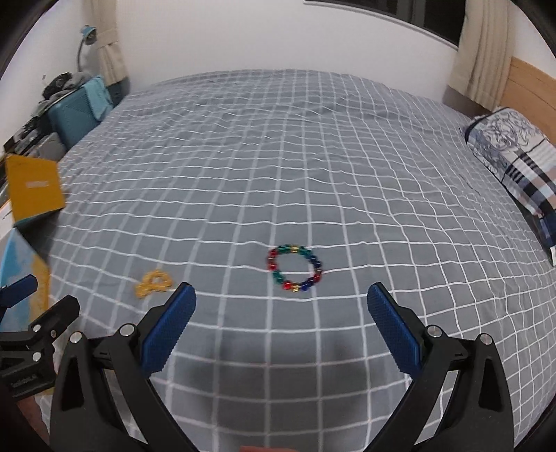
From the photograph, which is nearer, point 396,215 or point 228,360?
point 228,360

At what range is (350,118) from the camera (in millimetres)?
605

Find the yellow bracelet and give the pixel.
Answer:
(154, 282)

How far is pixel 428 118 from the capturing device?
639 mm

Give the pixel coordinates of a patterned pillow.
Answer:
[514,163]

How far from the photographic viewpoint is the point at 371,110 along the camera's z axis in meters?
0.630

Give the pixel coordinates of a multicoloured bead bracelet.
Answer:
(294, 267)

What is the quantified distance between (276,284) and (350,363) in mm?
120

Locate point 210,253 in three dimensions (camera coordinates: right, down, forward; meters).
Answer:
(-0.092, 0.034, 0.254)

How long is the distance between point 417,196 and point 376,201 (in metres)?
0.101

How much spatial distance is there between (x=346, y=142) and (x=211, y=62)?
803mm

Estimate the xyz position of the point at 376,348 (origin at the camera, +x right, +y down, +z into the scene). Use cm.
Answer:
(9.7, 12.9, 18.3)

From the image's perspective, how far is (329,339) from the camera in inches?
7.59

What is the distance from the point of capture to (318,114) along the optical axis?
1.986 ft

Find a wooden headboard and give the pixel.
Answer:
[532,83]

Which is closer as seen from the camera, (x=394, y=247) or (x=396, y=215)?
(x=394, y=247)

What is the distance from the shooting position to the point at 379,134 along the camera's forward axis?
543 mm

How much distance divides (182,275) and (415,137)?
0.727 metres

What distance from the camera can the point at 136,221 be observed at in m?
0.284

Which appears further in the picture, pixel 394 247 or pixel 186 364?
pixel 394 247

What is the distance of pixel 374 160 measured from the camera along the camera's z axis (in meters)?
0.443
